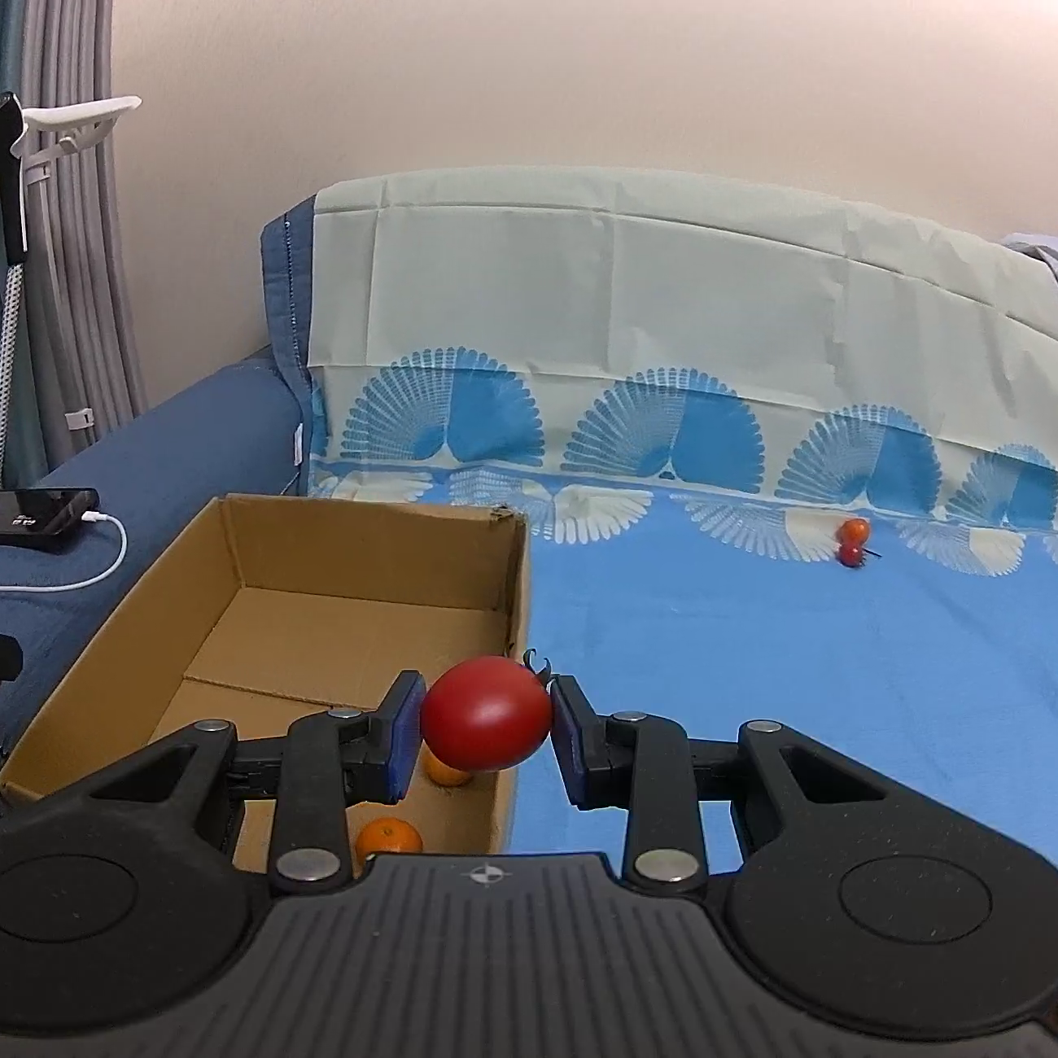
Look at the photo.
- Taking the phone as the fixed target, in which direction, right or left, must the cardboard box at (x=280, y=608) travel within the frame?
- left
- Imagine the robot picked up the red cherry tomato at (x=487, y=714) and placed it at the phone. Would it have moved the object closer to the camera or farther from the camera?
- farther
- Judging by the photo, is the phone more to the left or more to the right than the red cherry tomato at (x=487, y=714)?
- left
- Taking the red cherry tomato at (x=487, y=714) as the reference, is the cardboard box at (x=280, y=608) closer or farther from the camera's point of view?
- farther
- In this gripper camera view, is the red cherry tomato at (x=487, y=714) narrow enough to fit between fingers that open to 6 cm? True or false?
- true
